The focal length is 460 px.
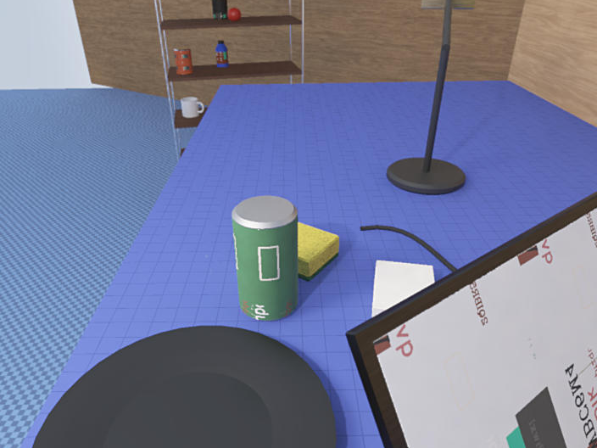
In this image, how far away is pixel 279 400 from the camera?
1.284ft

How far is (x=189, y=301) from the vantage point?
519mm

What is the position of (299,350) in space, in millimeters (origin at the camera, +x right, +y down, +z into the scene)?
(1, 126, 453)

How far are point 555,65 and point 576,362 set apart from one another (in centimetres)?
114.1

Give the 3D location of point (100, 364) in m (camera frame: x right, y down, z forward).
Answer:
(-0.183, 0.129, 0.414)

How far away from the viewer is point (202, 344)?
443 mm

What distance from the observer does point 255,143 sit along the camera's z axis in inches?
38.46

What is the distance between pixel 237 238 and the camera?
0.45 m

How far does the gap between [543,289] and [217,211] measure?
0.50m

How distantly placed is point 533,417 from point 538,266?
9.6cm

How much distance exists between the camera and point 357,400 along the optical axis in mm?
402

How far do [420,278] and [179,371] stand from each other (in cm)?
27.2

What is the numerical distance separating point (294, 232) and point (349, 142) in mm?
572

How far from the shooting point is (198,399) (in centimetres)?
39.6

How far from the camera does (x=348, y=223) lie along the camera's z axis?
0.68m

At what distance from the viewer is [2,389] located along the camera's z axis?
132.9 centimetres

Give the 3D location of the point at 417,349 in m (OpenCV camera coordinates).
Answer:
(0.063, 0.067, 0.245)

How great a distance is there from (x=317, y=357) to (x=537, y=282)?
0.22 metres
